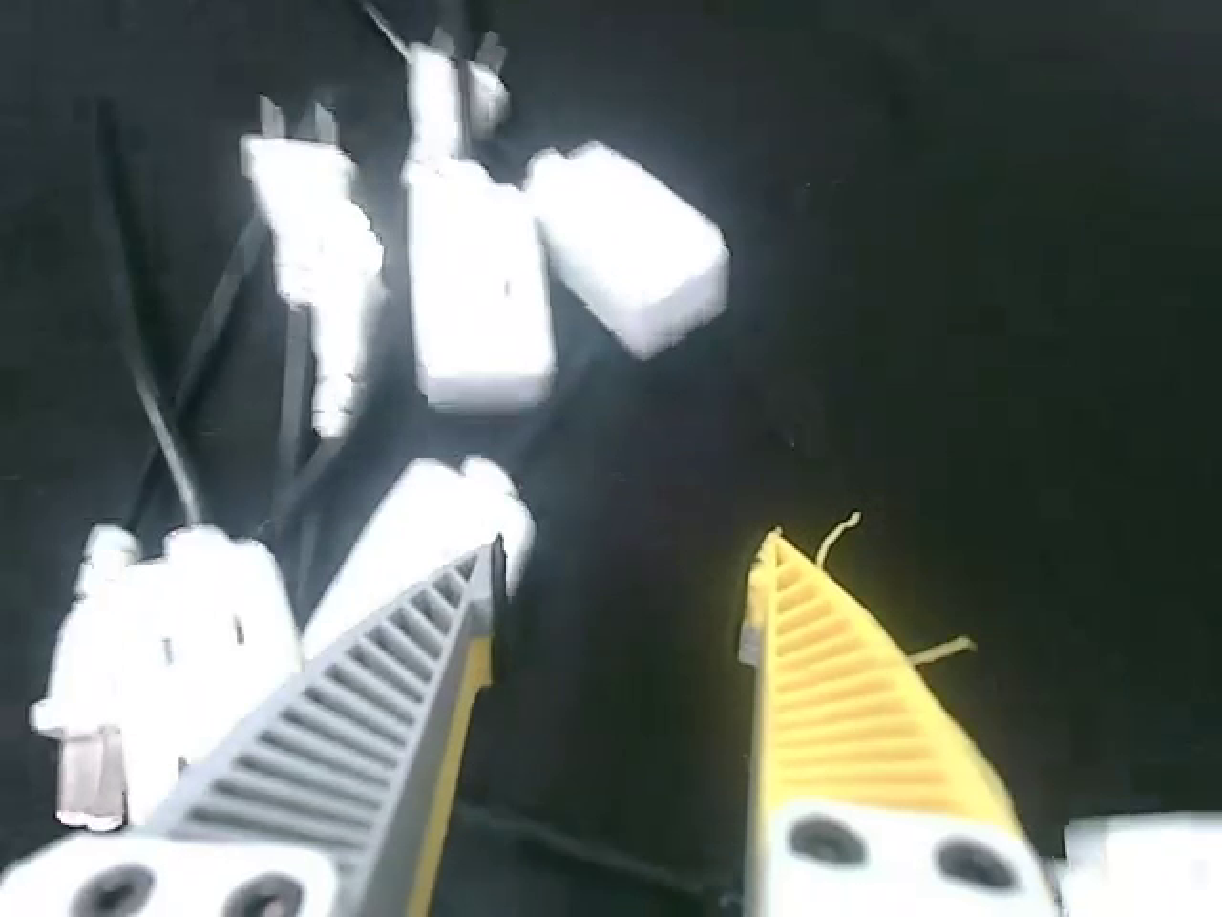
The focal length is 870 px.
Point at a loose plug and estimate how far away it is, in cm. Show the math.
Position in the image: (308, 230)
Endpoints: (276, 274), (381, 246)
Apparent span = √((381 - 276)² + (274 - 246)²) = 109 px
True span ≈ 2.6 cm
Depth = focal length · true span / apparent span = 870 · 2.6 / 109 = 20.8 cm
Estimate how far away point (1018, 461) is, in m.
0.229
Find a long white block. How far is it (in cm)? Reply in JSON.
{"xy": [480, 287], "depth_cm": 20.7}
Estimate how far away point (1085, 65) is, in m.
0.309
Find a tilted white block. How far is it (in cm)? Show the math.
Position in the image: (629, 251)
Endpoints: (571, 290), (671, 190)
Apparent span = √((671 - 571)² + (290 - 190)²) = 141 px
True span ≈ 3.7 cm
Depth = focal length · true span / apparent span = 870 · 3.7 / 141 = 22.8 cm
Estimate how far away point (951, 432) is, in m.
0.230
